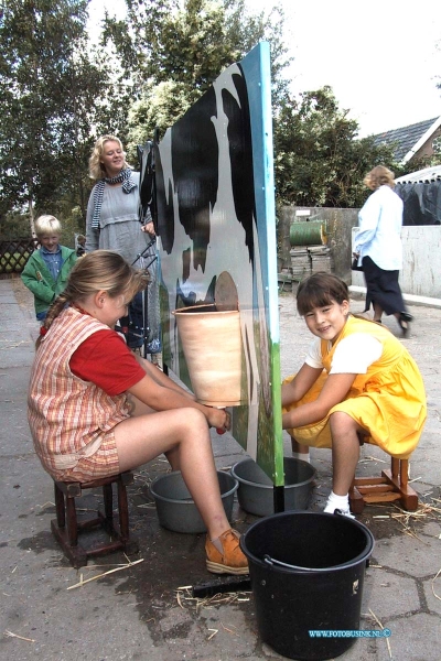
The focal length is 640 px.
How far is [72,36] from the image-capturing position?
20.1 meters

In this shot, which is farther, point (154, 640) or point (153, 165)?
point (153, 165)

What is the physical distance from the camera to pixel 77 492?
2.44 meters

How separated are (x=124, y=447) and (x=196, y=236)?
1.27m

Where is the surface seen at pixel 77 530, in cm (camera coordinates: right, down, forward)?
(-62, 87, 278)

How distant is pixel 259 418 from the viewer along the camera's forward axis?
2461mm

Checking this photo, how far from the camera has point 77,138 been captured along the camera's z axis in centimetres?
2058

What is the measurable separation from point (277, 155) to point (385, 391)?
13.2 m

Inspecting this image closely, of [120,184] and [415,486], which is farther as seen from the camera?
[120,184]

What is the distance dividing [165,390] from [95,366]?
1.00 feet

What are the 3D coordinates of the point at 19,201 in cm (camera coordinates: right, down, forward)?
(-676, -435, 2152)

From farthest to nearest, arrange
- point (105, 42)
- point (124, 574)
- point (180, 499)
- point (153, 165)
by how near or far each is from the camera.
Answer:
point (105, 42) > point (153, 165) > point (180, 499) > point (124, 574)

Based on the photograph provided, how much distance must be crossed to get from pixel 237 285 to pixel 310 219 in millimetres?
10792

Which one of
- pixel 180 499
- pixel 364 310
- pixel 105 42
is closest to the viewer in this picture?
pixel 180 499

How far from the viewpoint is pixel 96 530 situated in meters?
2.94

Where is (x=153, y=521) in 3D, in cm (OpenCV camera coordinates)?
(-31, 90, 301)

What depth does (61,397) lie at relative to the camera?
8.04ft

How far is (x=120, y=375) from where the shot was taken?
7.77ft

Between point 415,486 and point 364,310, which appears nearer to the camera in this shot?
point 415,486

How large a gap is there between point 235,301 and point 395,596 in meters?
1.27

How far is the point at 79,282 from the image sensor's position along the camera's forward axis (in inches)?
100.0

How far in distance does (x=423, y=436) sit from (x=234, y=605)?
2.09 m

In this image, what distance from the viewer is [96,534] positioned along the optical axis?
290 cm
